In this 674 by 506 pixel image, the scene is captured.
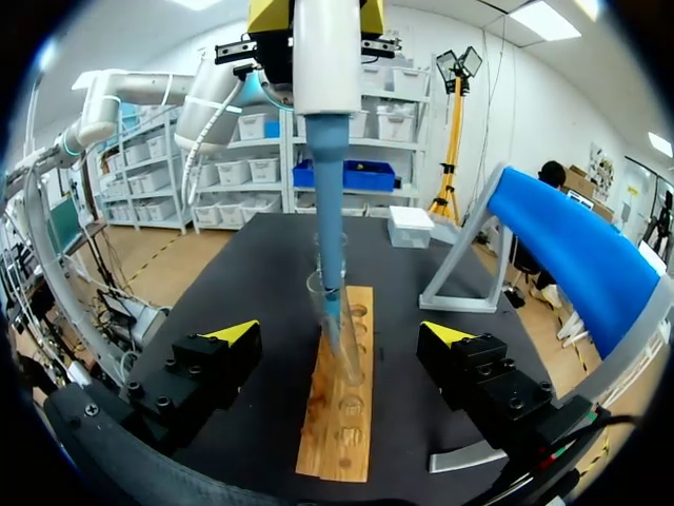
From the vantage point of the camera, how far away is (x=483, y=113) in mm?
1722

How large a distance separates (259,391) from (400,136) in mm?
1827

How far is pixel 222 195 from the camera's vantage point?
7.411 ft

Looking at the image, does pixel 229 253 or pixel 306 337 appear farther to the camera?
pixel 229 253

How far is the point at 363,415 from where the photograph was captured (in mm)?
148

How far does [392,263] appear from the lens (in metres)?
0.503

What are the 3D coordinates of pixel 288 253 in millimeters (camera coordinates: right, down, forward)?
(-129, 17, 525)

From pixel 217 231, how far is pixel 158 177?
119.9 cm

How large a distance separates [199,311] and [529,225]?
0.507 meters

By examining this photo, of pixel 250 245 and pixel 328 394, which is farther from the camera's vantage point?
pixel 250 245

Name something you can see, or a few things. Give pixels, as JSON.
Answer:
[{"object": "clear test tube", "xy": [342, 359]}]

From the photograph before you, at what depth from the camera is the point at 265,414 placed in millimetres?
203

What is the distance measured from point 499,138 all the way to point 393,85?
1458 millimetres

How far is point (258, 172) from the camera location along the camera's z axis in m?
1.867

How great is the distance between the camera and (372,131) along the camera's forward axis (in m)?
1.834

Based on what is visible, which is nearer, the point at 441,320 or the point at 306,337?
the point at 306,337

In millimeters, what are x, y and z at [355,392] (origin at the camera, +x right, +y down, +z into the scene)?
(12, 131, 169)

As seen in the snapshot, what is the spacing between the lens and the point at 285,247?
1.805 feet
